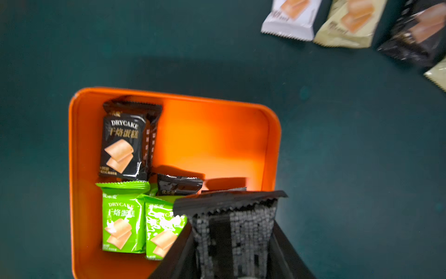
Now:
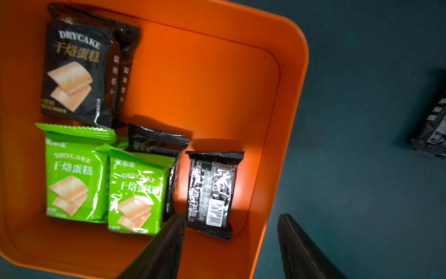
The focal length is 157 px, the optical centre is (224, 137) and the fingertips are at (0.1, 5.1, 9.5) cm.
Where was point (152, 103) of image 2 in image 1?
[173, 156]
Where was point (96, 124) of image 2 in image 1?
[136, 179]
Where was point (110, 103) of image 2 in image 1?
[145, 162]
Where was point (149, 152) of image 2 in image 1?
[174, 194]
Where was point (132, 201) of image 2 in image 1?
[163, 234]
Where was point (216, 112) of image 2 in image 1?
[221, 158]
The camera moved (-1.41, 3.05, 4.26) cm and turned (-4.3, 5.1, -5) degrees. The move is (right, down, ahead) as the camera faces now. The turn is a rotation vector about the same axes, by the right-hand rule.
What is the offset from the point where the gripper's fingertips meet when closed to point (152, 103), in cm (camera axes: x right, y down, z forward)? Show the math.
In image 1: (173, 156)
Lens distortion: small, but non-square pixels can throw off triangulation
Depth by eye ≈ 14.9 cm
Right of the camera ≈ -6.8 cm
Down from the camera ≈ -3.0 cm
From the fingertips = (right, down, depth) − fingertips = (-6.8, -3.0, 14.9) − (0.1, 5.1, 9.5) = (-6.9, -8.1, 5.4) cm
Between the fingers? no
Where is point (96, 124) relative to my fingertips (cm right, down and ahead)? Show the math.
In image 1: (136, 179)
Lens distortion: small, but non-square pixels can throw off triangulation
Depth by eye ≈ 12.5 cm
Right of the camera = (x − centre x) × depth ÷ focal length = (96 − 224) × 12.5 ÷ 157 = -10.2 cm
Down from the camera = (y − centre y) × depth ÷ focal length = (124 − 137) × 12.5 ÷ 157 = -1.0 cm
From the fingertips = (right, down, depth) − fingertips = (-10.2, -1.0, 12.5) − (0.1, 5.1, 9.5) = (-10.3, -6.1, 3.0) cm
Between the fingers? no
